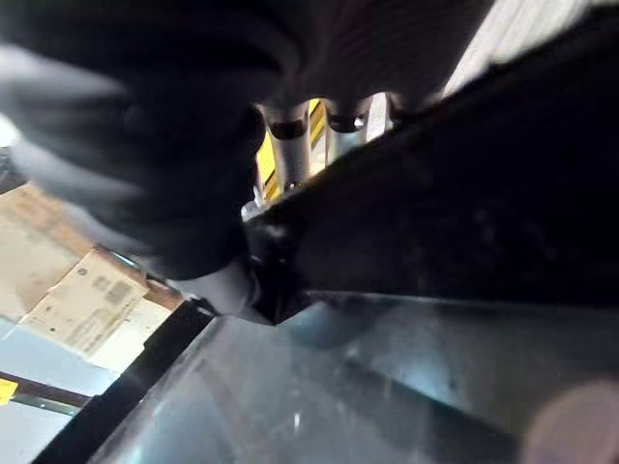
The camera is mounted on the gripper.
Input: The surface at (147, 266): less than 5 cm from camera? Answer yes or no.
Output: No.
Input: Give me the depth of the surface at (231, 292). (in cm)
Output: 10.2
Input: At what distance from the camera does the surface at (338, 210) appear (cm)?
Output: 8.8
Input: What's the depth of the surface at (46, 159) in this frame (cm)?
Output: 5.8
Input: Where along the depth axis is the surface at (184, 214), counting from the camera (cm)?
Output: 6.9
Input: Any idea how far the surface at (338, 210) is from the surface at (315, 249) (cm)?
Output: 2.1
